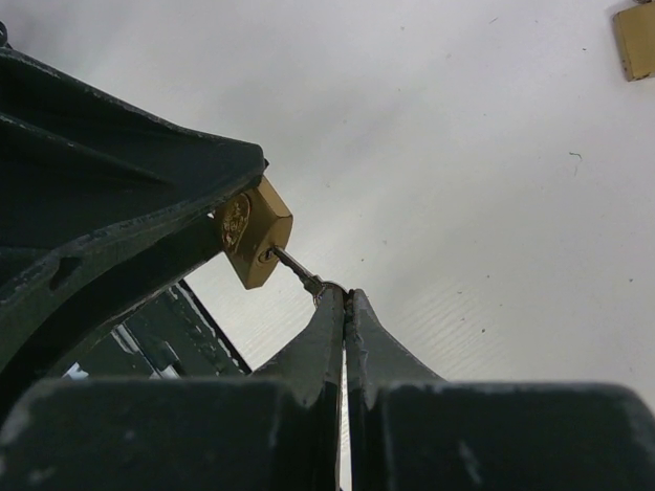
how far is it pixel x=246, y=128 to pixel x=392, y=437
[millimeters] 370
how far is it pixel x=63, y=230 to pixel x=593, y=372
[millimeters] 360
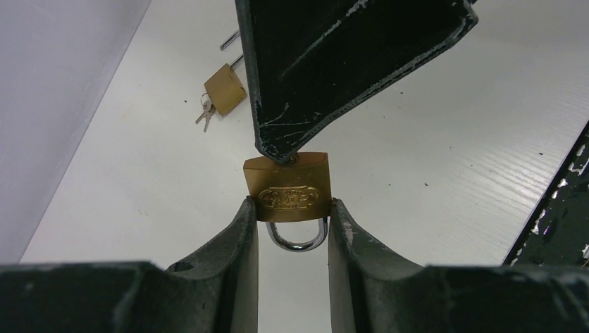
how far is it pixel x=335, y=244 to pixel x=116, y=222
[millimeters] 525
how far is it pixel x=364, y=146 to pixel x=53, y=22
[millimeters] 570
